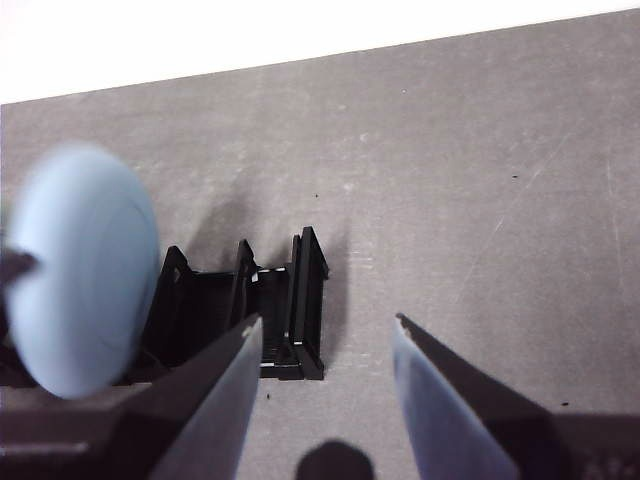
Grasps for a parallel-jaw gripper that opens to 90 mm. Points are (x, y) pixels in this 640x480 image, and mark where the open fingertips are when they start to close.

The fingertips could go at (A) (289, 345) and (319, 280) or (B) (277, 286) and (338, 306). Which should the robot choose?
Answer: B

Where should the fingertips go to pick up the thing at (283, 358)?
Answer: [[231, 337], [322, 320]]

